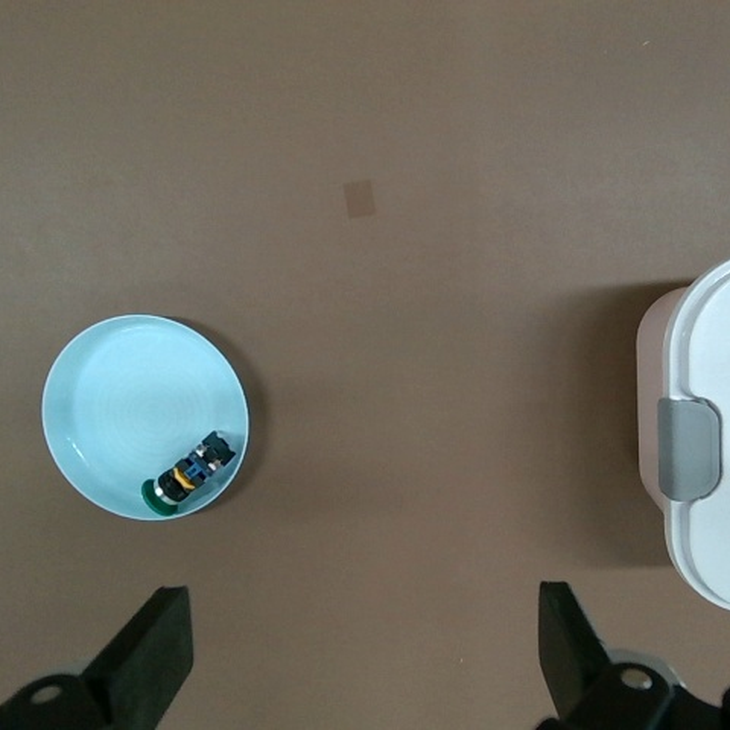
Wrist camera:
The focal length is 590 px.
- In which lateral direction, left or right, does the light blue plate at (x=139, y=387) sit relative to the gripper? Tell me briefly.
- Horizontally, the light blue plate at (x=139, y=387) is offset from the gripper to the left.
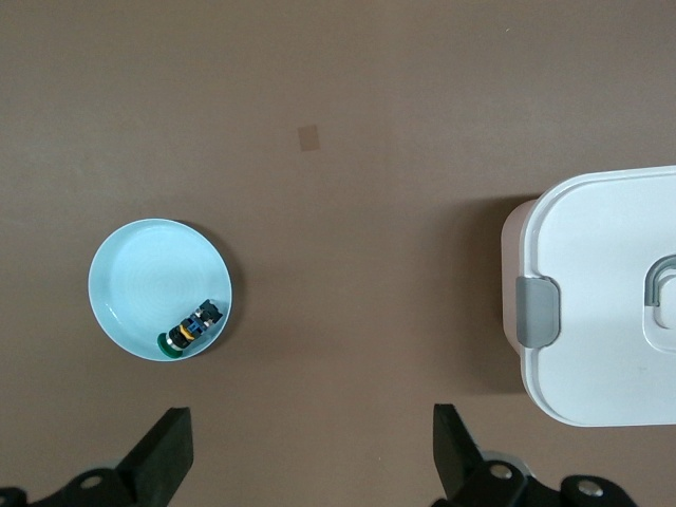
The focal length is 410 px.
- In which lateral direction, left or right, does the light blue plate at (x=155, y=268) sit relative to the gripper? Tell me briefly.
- Horizontally, the light blue plate at (x=155, y=268) is offset from the gripper to the left.
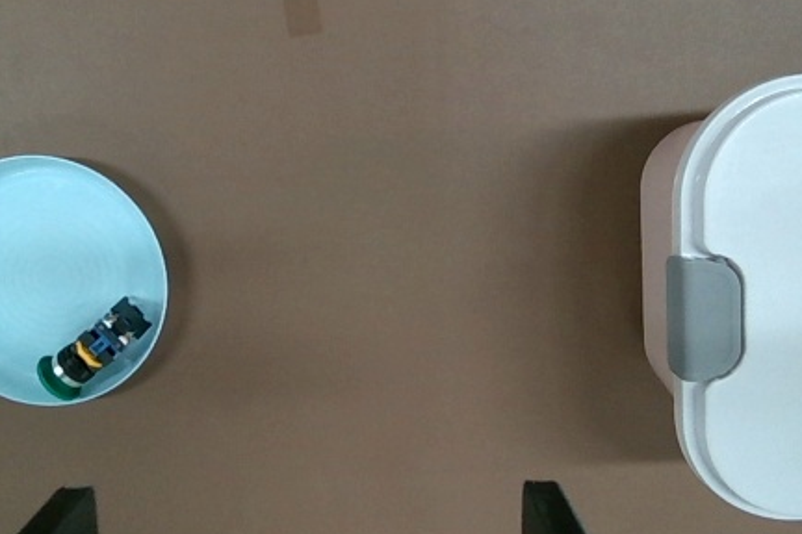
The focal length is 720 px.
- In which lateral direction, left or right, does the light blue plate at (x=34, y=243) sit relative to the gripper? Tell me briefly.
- Horizontally, the light blue plate at (x=34, y=243) is offset from the gripper to the left.
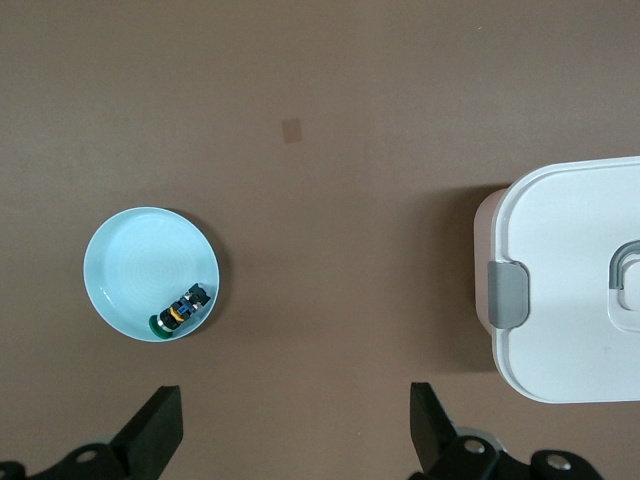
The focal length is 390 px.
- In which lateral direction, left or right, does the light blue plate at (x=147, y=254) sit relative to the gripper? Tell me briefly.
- Horizontally, the light blue plate at (x=147, y=254) is offset from the gripper to the left.
